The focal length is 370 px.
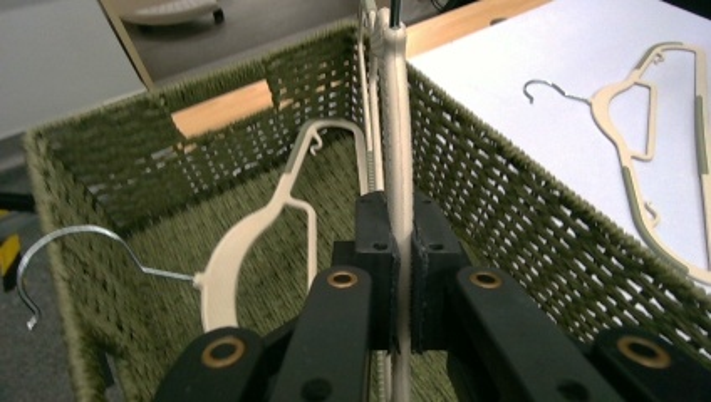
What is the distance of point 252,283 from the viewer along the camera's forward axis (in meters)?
0.298

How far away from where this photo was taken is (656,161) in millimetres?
389

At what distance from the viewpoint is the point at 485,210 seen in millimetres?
279

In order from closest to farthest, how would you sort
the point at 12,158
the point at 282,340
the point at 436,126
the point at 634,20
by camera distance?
the point at 282,340
the point at 436,126
the point at 634,20
the point at 12,158

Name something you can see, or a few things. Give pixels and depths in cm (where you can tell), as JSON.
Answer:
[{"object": "cream hanger", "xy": [398, 151]}, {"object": "basket", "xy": [522, 220], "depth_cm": 25.0}]

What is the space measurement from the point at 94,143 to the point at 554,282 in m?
0.342

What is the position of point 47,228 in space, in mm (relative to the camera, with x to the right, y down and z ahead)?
(-167, 15, 196)

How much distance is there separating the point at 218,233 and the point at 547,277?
0.268 m

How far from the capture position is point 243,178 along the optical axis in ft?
1.173

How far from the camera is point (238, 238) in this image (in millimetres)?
233

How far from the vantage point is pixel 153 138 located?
28.1 centimetres

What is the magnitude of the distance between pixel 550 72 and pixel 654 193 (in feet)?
0.688

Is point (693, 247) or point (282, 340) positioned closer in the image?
point (282, 340)

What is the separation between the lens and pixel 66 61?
110.7 cm

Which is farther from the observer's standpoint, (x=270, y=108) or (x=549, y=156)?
(x=549, y=156)

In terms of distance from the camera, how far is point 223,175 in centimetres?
34.8

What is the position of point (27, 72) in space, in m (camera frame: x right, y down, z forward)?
(-0.962, -0.376, 1.059)

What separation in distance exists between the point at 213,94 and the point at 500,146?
21.9cm
